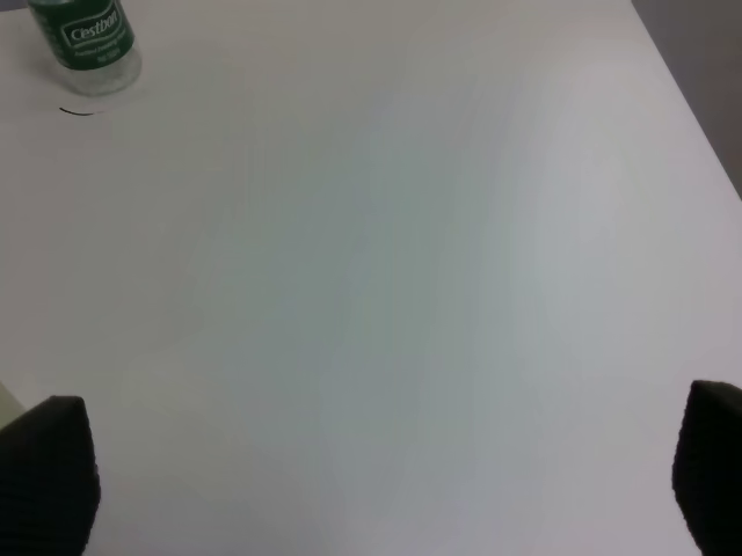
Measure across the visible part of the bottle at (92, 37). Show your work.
Actual size ≈ 5.1 cm
Edges: (55, 54), (128, 21)
Size in the image = √((128 − 55)² + (54 − 21)²) = 80 px
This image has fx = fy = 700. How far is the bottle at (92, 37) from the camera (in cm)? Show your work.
Depth = focal length × actual size / size in the image = 700 × 5.1 / 80 = 44.6 cm
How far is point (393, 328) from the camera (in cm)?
38.3
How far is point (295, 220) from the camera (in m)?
0.426
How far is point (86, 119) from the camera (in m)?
0.470
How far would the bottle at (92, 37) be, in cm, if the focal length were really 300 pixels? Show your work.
Depth = focal length × actual size / size in the image = 300 × 5.1 / 80 = 19.1 cm
